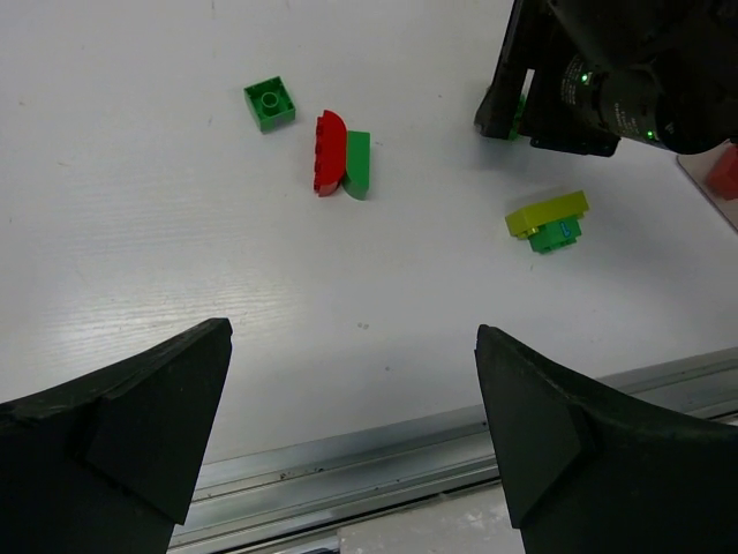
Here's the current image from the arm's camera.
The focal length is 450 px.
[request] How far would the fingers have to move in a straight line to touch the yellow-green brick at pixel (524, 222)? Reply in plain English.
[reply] From the fingertips, the distance to the yellow-green brick at pixel (524, 222) comes to 28.3 centimeters.
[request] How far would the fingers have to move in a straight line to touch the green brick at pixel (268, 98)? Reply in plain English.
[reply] From the fingertips, the distance to the green brick at pixel (268, 98) comes to 28.4 centimeters.
